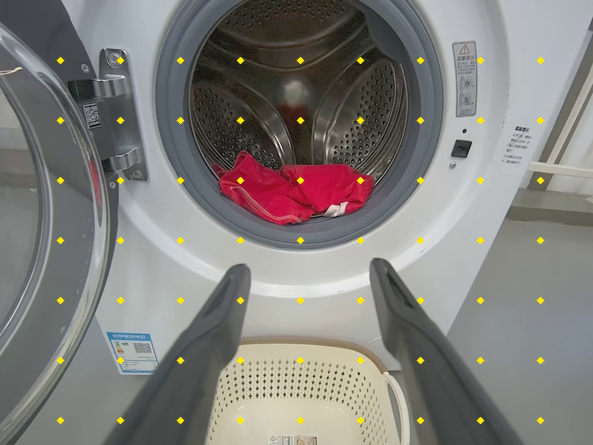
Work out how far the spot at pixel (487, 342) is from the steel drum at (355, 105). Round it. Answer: Around 61 centimeters
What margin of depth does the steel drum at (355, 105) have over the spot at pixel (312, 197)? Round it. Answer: Around 18 centimeters
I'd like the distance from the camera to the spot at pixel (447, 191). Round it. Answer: Around 39 centimeters
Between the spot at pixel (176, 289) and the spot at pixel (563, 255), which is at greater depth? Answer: The spot at pixel (563, 255)
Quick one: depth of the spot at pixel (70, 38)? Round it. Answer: Around 24 centimeters
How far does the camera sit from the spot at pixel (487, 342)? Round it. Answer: Around 66 centimeters
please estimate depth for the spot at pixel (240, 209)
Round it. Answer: Around 43 centimeters
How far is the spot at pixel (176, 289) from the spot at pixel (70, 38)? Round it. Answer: Around 31 centimeters
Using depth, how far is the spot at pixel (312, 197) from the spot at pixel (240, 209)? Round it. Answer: Around 11 centimeters
